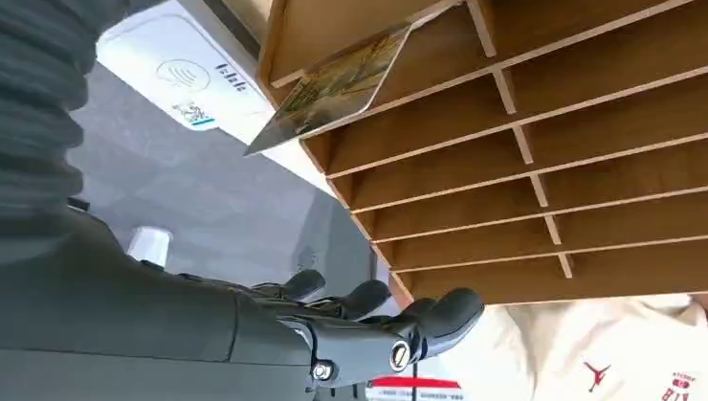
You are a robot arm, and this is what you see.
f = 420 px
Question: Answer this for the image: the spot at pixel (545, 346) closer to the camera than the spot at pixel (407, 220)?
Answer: no

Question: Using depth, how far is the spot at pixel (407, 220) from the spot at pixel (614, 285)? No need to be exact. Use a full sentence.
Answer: Measured in 3D, the distance from the spot at pixel (407, 220) to the spot at pixel (614, 285) is 11 centimeters.

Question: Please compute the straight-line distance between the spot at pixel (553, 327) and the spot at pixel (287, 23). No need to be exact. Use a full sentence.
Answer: The 3D distance between the spot at pixel (553, 327) and the spot at pixel (287, 23) comes to 71 centimeters.

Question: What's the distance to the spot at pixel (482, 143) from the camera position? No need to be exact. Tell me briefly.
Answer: The depth of the spot at pixel (482, 143) is 20 centimeters.

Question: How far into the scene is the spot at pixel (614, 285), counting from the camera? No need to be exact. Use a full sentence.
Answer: The distance between the lens and the spot at pixel (614, 285) is 21 centimeters.

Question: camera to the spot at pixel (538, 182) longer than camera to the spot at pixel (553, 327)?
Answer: no

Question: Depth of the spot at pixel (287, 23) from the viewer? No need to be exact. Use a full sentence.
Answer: Measured from the camera, the spot at pixel (287, 23) is 21 centimeters away.

